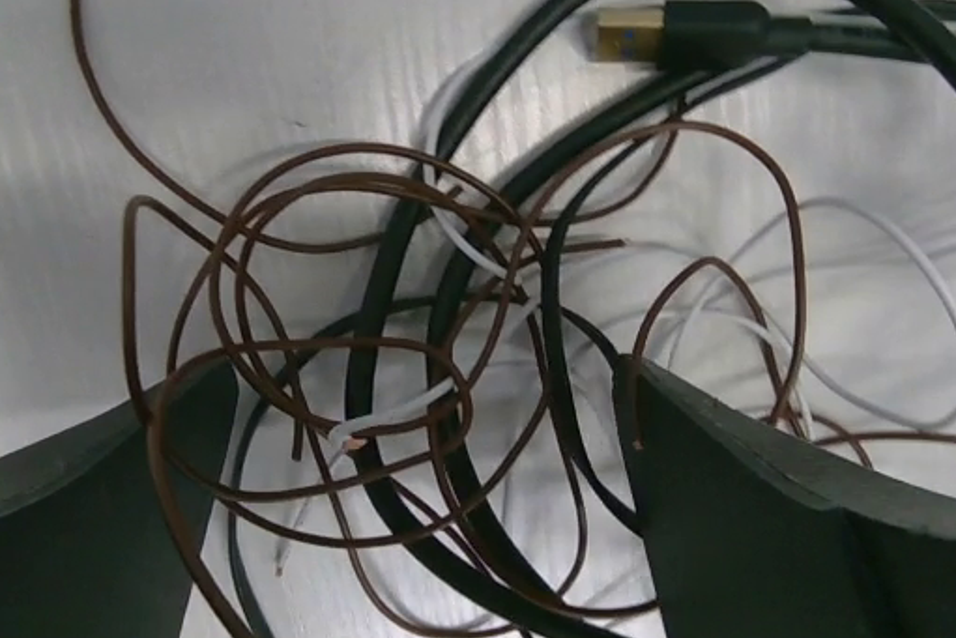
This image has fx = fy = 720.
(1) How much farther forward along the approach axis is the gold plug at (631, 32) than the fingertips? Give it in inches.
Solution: 1.7in
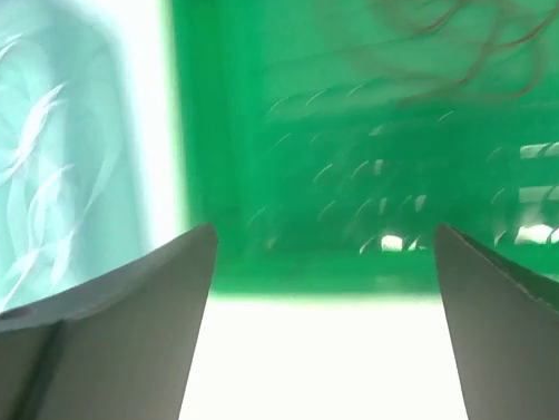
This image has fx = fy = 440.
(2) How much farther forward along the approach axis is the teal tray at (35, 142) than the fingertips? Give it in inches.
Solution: 7.9in
